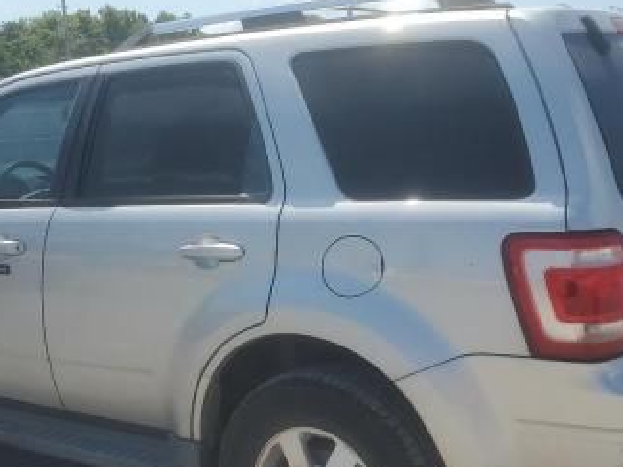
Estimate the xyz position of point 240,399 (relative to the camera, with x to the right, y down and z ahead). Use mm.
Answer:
(-253, 592, 3564)

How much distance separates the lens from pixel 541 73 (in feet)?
9.94

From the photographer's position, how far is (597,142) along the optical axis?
9.81 feet

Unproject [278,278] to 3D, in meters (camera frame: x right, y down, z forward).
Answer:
(-0.11, 0.15, 3.24)

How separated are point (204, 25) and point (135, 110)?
476mm

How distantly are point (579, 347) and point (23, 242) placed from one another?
2.22 meters

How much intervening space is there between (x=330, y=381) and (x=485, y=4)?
1.32 m

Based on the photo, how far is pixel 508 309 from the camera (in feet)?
9.41

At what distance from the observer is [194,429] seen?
11.6 ft

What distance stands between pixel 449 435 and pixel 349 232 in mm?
690

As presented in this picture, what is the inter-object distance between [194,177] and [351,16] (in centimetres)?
79

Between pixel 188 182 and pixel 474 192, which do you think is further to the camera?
pixel 188 182

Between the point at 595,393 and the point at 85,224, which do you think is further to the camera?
the point at 85,224

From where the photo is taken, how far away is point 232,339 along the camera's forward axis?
3.35 meters

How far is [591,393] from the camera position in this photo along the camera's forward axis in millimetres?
2802

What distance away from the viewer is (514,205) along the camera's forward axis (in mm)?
2938

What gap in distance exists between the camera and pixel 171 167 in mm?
3713

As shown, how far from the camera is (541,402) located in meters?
2.84

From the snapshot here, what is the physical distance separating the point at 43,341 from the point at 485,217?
1899 millimetres

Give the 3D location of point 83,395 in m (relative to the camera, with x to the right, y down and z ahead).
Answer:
(-0.89, 0.63, 3.86)

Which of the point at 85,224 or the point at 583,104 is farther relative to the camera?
the point at 85,224
